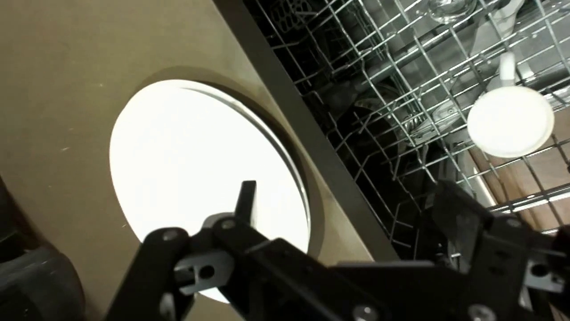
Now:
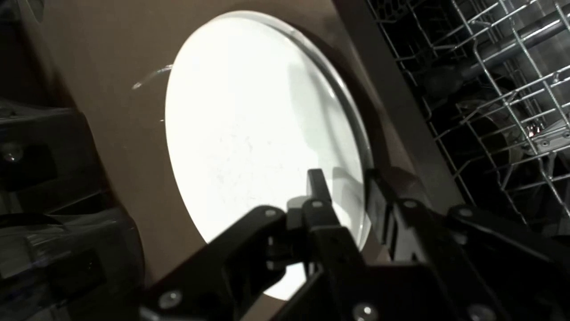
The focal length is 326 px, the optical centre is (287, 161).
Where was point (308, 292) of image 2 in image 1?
on the gripper
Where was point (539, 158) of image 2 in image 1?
[417, 150]
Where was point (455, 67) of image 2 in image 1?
[350, 82]
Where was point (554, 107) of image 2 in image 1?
[422, 111]
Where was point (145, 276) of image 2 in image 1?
[86, 308]
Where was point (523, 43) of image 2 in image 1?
[396, 64]
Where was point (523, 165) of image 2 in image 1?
[406, 155]
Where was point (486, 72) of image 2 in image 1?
[373, 87]
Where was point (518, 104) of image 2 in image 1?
[398, 110]
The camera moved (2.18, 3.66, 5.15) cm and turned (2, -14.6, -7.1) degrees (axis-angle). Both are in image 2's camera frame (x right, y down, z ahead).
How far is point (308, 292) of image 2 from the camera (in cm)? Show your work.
In image 1: it moves with the camera, so can't triangulate
Depth ≈ 8.7 cm
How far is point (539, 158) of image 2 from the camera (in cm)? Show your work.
In image 1: (417, 150)
Lens distortion: small
Corrected for the turn = (417, 150) rotated by (-2, 14.6, 7.1) degrees = (526, 185)
Parallax in y = 185 - 158 = 27 px
Pixels from centre = 185 - 161 = 24 px
Depth = (focal length × move down - pixels from centre × move ahead) / parallax = (326 × 3.66 - 24 × 5.15) / 27 = (1193.16 - 123.6) / 27 = 1069.56 / 27 = 39.6 cm
